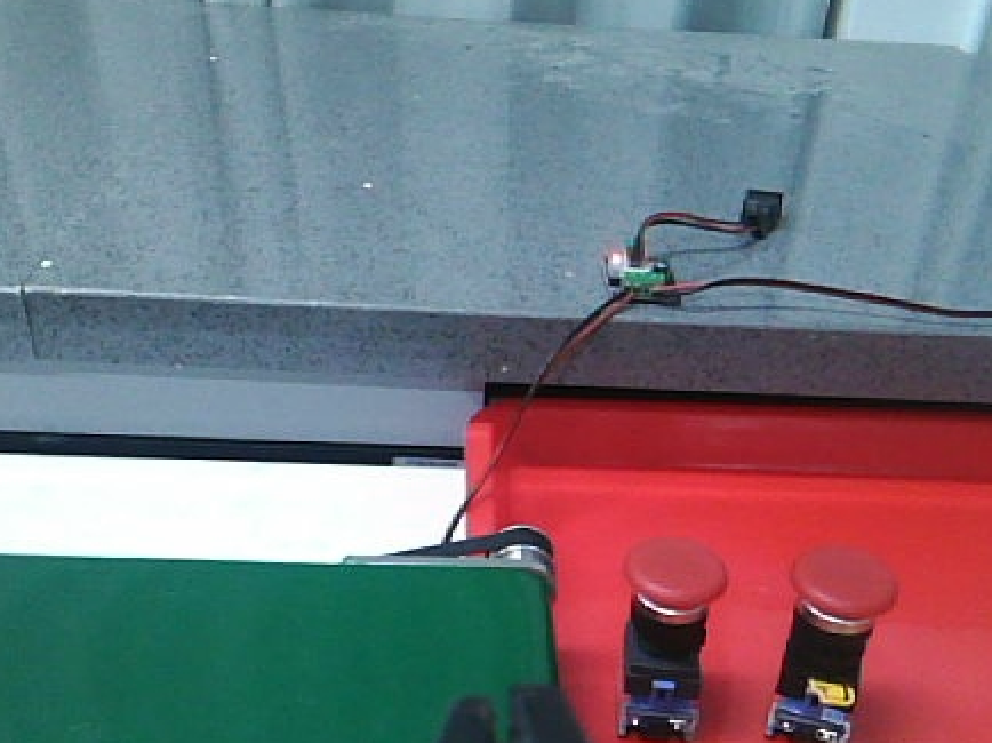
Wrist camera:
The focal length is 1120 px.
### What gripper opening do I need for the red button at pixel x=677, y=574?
0.04 meters

